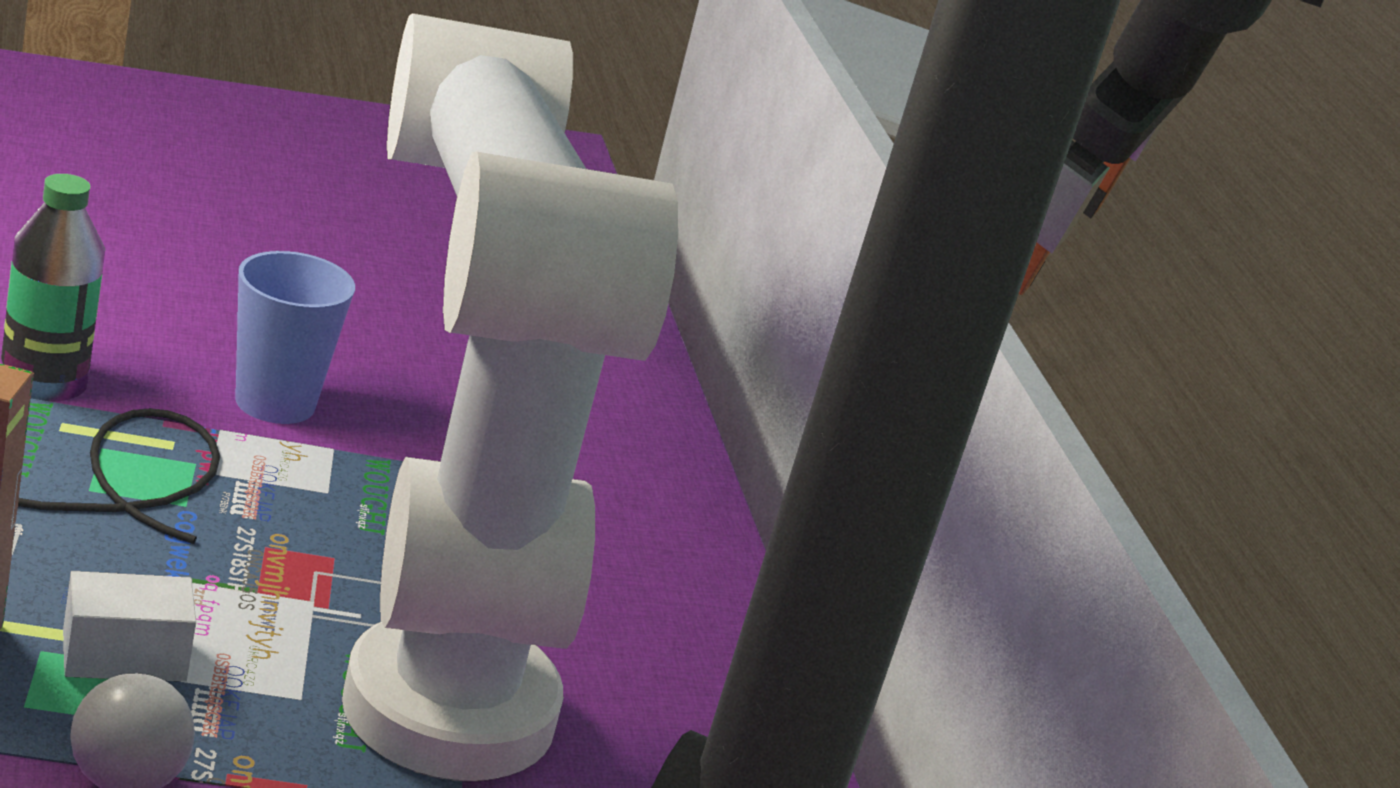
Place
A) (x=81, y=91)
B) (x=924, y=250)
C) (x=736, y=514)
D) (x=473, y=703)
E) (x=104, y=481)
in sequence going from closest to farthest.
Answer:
(x=924, y=250) < (x=473, y=703) < (x=104, y=481) < (x=736, y=514) < (x=81, y=91)

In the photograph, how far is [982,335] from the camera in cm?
96.9

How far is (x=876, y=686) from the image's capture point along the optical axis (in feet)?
3.44

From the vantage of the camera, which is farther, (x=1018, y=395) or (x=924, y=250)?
(x=1018, y=395)

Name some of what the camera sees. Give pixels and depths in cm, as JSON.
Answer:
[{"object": "block", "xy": [128, 626], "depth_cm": 136.3}, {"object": "cup", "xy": [287, 332], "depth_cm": 163.4}]

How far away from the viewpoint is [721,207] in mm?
2117

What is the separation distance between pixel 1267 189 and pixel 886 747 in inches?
129.67

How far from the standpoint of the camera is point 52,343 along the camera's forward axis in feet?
5.28

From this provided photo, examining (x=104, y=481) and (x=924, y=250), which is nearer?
(x=924, y=250)

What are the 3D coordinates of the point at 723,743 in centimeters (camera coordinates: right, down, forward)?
(1.1, 16.0, 106.8)

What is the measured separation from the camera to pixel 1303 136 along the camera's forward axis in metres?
5.03

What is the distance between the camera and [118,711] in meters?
1.26

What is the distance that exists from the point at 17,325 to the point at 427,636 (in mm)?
438

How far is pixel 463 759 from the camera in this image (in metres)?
1.36

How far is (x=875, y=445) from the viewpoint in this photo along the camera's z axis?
985 millimetres

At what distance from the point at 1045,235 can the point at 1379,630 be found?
206.8 cm

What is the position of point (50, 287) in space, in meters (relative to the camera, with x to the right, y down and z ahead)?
(-0.442, -0.072, 1.588)

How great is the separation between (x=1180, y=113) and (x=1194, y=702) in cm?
390.0
